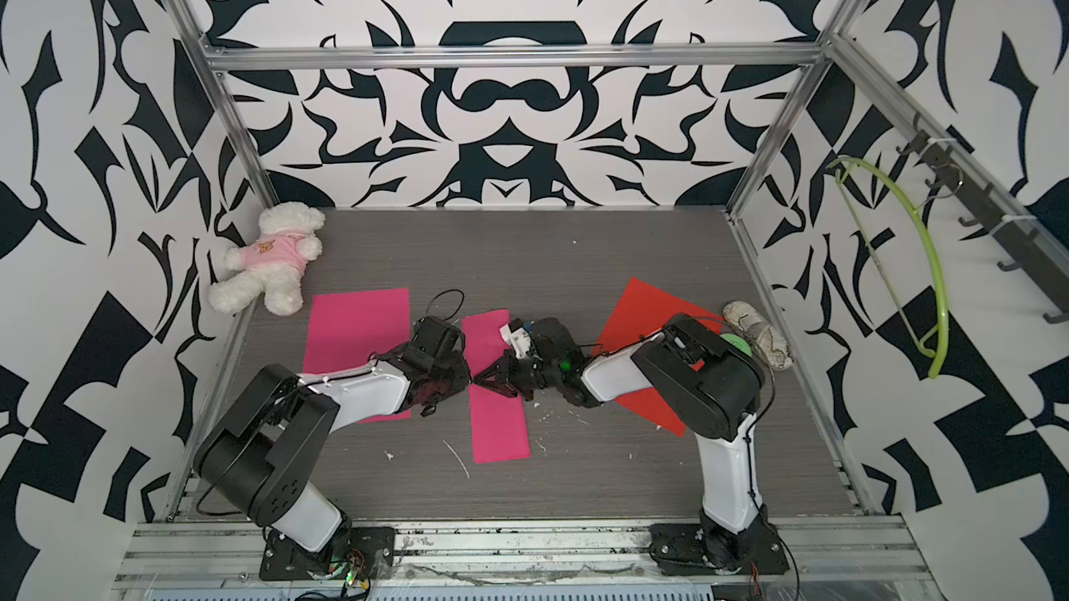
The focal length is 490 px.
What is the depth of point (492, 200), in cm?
125.7
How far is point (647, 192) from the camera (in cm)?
124.5
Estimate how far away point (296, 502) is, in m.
0.49
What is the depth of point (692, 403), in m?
0.53
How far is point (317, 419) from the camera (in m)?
0.46
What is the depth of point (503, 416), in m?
0.89
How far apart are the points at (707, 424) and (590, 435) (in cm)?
37.7
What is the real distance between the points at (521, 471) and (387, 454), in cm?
23.6
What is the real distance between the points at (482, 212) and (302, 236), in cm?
45.1
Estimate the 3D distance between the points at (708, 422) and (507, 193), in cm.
81.5
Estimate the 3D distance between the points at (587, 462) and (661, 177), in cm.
71.3
